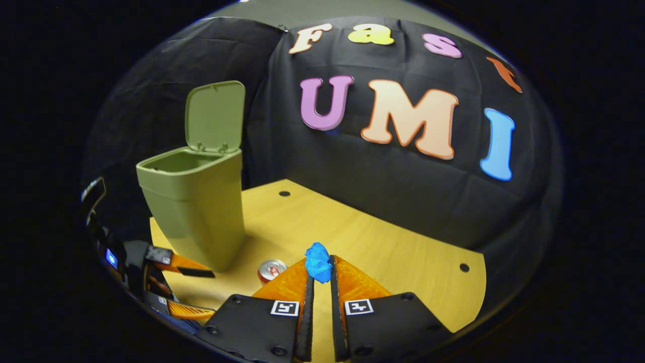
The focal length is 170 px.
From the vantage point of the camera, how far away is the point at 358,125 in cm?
60.9

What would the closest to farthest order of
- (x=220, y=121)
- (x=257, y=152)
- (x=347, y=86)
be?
1. (x=220, y=121)
2. (x=347, y=86)
3. (x=257, y=152)

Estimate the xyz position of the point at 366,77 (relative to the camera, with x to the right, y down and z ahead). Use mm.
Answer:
(177, -524, 502)

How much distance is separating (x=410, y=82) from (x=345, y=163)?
504 millimetres

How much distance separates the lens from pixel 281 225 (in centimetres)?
57.0

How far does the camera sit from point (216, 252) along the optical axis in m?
0.27

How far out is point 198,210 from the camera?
213mm

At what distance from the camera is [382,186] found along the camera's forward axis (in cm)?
63.1

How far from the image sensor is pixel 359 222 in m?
0.65

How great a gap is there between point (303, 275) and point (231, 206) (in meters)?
0.31

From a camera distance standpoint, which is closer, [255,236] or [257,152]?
[255,236]

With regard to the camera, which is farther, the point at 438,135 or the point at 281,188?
the point at 281,188

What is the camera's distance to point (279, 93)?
83.3 centimetres

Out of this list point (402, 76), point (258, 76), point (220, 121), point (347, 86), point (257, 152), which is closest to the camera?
point (220, 121)

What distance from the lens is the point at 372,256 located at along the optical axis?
45.0 centimetres

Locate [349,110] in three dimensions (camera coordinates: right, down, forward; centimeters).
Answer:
(10.9, -37.1, 60.7)

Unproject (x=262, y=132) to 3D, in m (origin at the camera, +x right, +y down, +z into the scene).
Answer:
(-0.457, -0.457, 1.057)

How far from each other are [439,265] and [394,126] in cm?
60.4

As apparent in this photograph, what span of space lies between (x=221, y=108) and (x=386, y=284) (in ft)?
2.22

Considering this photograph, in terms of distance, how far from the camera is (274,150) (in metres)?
1.03

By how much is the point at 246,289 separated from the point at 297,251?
21.3cm

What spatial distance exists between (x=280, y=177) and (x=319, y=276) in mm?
1023

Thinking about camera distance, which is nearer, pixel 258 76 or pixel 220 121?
pixel 220 121
